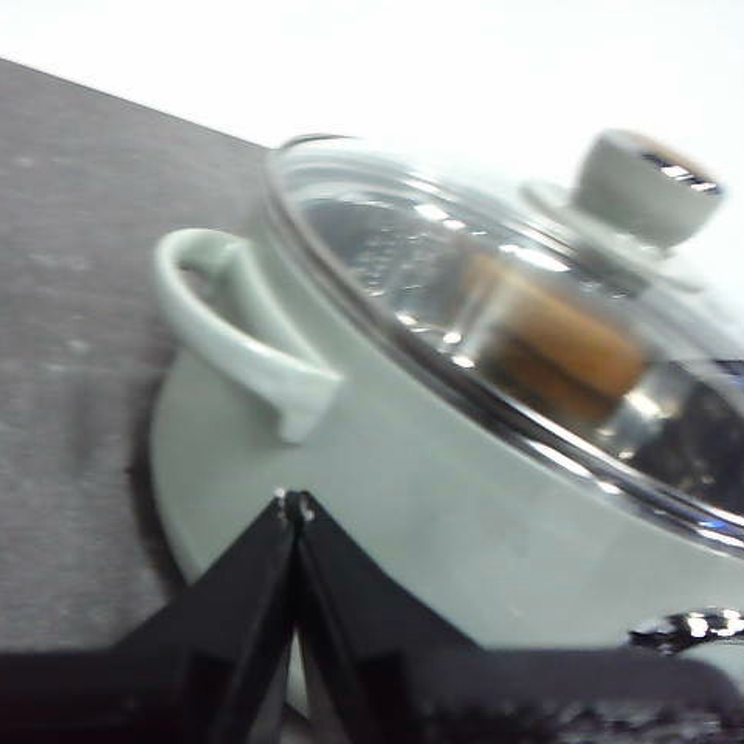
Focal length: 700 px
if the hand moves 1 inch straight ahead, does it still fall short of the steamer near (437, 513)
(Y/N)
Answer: Y
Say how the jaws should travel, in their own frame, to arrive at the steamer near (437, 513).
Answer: 3.6 centimeters to the right, 2.2 centimeters down, 3.6 centimeters forward
